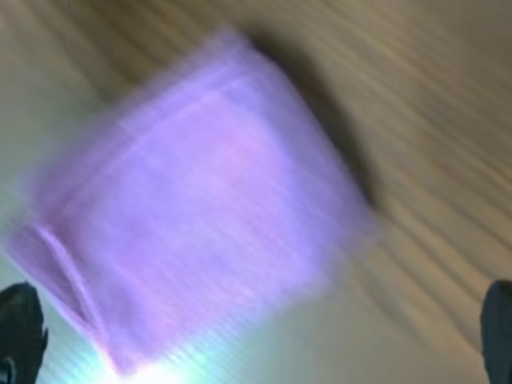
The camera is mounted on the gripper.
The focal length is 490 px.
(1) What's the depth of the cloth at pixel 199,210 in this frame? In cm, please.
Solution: 21.5 cm
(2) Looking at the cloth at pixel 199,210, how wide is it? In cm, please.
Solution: 14.9 cm
